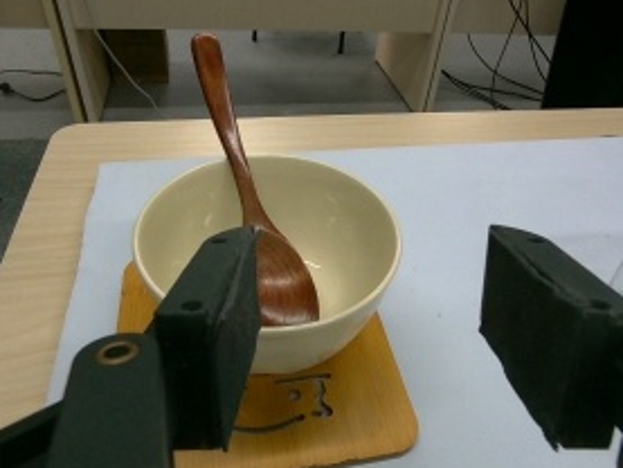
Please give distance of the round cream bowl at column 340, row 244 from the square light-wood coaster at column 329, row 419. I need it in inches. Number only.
3.6

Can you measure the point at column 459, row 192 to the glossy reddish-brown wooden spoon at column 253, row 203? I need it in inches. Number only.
7.5

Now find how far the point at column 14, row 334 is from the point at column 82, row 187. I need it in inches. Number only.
5.4

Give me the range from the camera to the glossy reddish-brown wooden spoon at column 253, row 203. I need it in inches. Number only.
10.1

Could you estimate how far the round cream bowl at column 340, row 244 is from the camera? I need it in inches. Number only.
10.7

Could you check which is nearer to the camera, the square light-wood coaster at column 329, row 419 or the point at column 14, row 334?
square light-wood coaster at column 329, row 419

